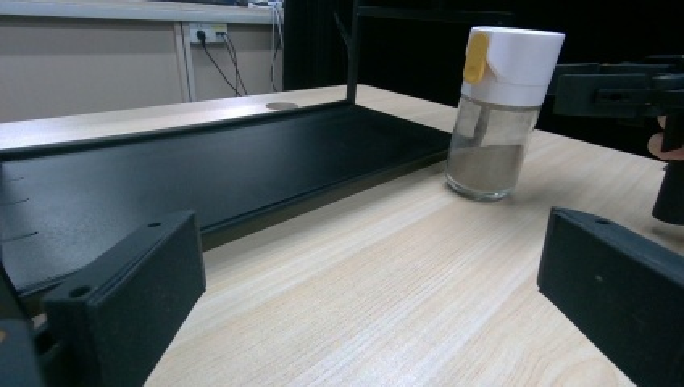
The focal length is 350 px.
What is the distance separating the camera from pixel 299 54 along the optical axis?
5.341 ft

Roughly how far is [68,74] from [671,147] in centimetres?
174.2

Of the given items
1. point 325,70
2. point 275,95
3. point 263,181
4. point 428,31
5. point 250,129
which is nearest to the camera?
point 263,181

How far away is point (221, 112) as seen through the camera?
473 mm

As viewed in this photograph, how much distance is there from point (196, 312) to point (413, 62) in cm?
132.4

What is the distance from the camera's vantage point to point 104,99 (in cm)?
144.6

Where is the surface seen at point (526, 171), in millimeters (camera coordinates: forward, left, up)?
(353, -188, 23)

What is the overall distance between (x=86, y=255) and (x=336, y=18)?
159.0 cm

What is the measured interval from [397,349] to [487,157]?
170mm

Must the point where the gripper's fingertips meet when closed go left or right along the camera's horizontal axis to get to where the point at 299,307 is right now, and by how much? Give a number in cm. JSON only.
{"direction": "left", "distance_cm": 3.0}

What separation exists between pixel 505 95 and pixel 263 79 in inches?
71.68

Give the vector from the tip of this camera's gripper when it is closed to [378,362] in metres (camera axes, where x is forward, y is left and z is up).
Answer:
(0.032, -0.006, -0.062)

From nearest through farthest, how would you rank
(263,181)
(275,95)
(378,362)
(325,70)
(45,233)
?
(378,362) < (45,233) < (263,181) < (275,95) < (325,70)

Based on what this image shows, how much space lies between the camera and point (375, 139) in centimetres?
37.1

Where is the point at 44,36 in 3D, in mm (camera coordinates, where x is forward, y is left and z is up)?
(1256, 1071, 570)

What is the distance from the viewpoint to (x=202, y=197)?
239 mm

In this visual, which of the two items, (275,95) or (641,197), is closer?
(641,197)

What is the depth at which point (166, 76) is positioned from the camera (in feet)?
5.155

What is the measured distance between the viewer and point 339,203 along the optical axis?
0.874ft

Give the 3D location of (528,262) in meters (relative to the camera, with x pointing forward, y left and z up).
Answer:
(0.215, -0.115, -0.042)

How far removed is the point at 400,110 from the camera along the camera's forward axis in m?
0.547

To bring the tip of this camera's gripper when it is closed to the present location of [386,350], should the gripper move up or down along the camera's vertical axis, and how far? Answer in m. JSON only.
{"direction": "down", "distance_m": 0.060}

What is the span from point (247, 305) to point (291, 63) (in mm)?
1634

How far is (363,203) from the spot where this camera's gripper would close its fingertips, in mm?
156

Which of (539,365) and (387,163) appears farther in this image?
(387,163)

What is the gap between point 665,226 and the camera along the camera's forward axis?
0.268 metres

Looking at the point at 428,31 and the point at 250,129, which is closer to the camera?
the point at 250,129
